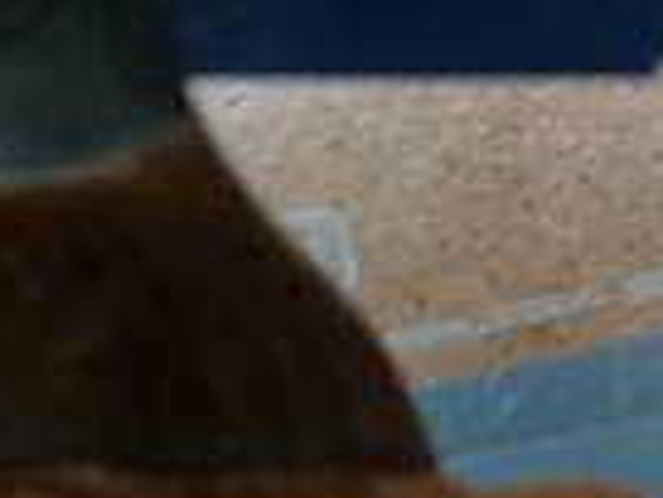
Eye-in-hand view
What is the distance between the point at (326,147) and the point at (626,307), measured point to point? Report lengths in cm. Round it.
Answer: 5
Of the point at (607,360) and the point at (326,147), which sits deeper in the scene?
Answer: point at (326,147)
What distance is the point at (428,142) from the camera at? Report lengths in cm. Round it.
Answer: 23
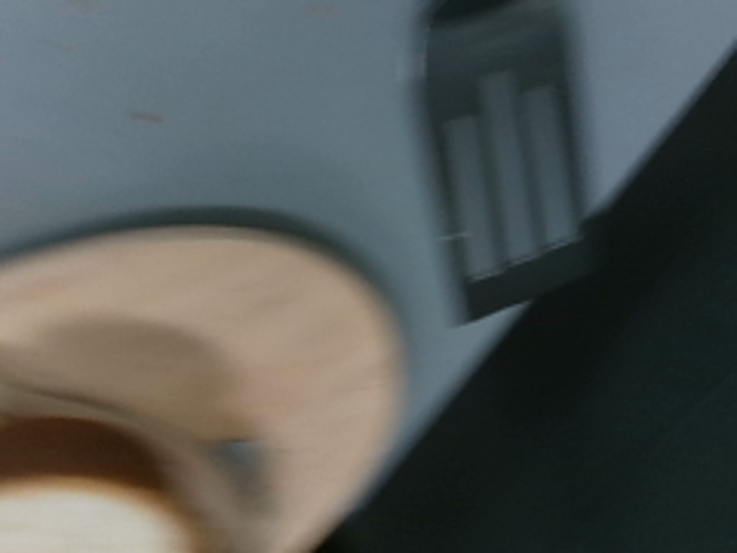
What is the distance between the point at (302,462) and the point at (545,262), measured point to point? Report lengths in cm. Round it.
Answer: 9
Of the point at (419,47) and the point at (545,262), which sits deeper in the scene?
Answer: point at (545,262)
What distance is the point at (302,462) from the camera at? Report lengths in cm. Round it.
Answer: 25
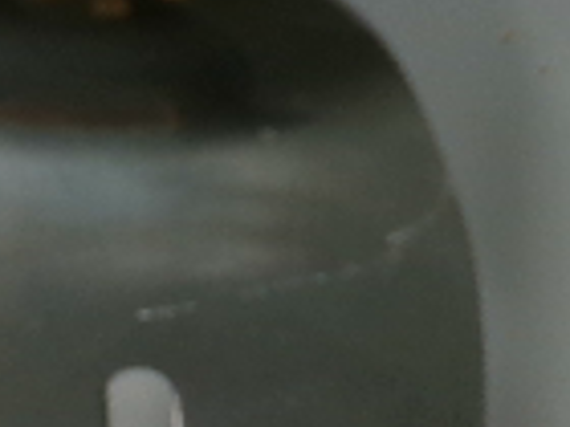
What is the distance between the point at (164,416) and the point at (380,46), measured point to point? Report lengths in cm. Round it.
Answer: 5
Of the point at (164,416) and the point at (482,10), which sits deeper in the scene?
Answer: point at (482,10)
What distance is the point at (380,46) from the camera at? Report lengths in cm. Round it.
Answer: 14
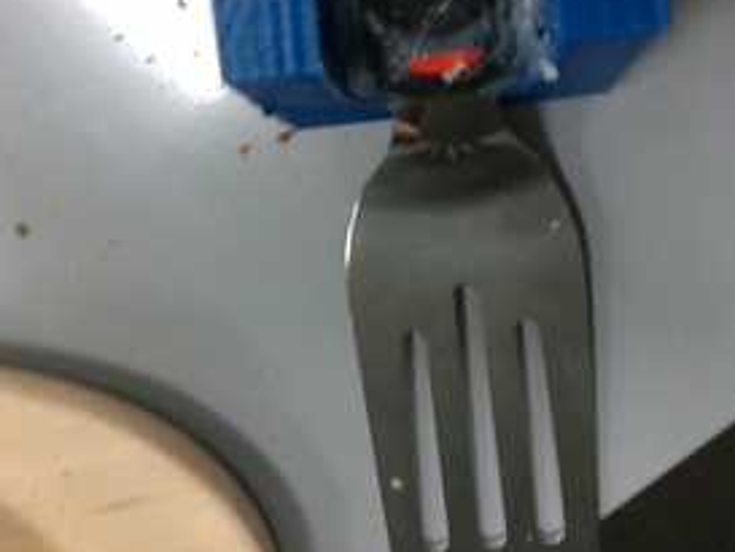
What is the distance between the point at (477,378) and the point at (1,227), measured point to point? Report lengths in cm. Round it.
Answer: 9
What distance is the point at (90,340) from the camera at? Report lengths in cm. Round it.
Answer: 16
